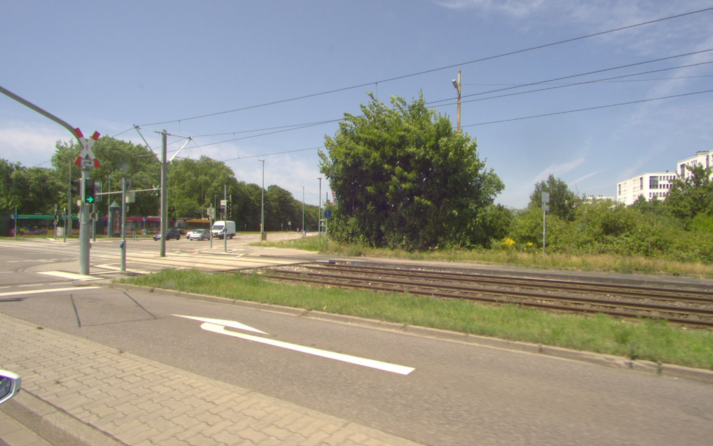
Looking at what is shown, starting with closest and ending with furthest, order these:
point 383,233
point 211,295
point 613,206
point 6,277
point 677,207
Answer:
point 211,295, point 6,277, point 613,206, point 383,233, point 677,207

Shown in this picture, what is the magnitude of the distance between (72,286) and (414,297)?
916 centimetres

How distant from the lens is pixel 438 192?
23.9m

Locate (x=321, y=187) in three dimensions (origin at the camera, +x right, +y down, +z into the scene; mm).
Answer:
(-2700, -2609, 30337)

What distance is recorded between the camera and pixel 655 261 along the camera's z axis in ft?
56.5

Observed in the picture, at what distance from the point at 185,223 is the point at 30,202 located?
26.8m

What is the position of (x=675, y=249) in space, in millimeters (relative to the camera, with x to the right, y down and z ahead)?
(14634, 1177, 17496)

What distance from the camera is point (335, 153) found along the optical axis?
2762cm

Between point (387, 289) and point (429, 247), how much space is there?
1506 centimetres

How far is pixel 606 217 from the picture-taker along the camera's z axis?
19302mm

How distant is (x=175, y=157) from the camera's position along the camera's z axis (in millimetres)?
24202

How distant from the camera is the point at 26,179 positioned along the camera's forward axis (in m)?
71.5

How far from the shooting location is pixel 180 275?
11.7 meters

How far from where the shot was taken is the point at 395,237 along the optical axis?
2598cm

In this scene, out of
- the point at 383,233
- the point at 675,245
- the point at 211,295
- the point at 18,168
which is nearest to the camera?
the point at 211,295

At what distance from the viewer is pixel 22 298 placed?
27.7 feet

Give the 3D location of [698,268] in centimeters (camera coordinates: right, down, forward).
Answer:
(1449, 184, 1610)

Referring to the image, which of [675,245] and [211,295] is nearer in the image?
[211,295]

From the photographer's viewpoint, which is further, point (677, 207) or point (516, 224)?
point (677, 207)

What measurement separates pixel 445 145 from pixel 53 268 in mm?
18909

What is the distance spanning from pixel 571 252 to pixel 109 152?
8250 centimetres

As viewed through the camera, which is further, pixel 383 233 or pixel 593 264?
pixel 383 233

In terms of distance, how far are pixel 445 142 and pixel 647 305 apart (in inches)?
548
